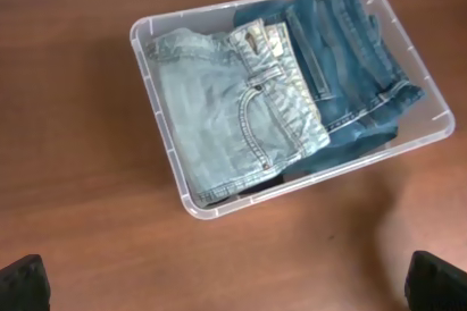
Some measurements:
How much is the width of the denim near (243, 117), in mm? 184 mm
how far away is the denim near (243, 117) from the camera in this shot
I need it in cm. 47.4 cm
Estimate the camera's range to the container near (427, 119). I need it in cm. 52.4 cm
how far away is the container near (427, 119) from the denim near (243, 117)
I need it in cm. 26.9 cm
